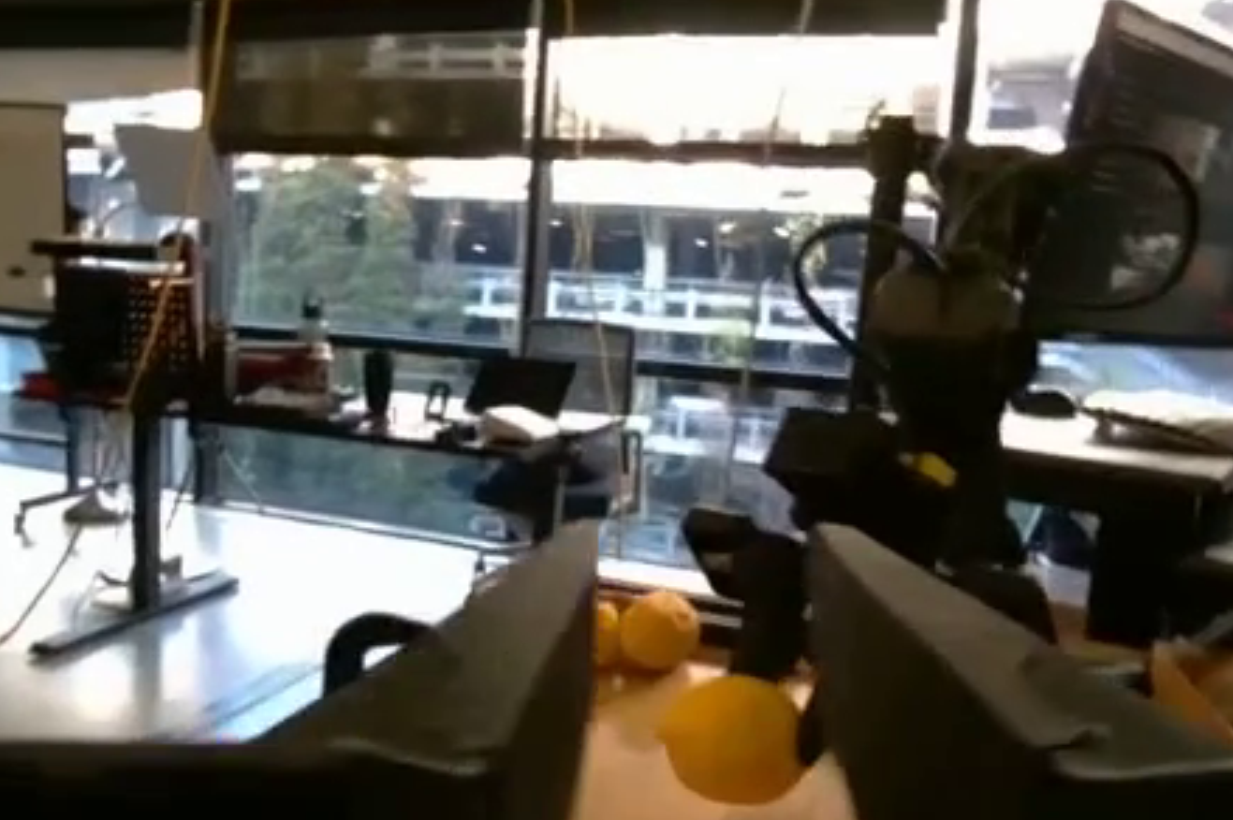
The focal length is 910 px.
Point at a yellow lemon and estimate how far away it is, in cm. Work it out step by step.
Pixel: (728, 720)
Opposite edges: (672, 763), (797, 721)
Span in pixels = sqrt((797 - 672)^2 + (763 - 721)^2) = 132 px
Actual span ≈ 5.3 cm
Distance from the camera = focal length * actual span / span in pixels = 910 * 5.3 / 132 = 36.5 cm
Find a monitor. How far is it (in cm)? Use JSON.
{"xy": [1178, 96], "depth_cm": 104.2}
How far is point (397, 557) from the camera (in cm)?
372.3
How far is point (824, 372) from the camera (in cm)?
340.8
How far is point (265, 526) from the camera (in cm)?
399.8
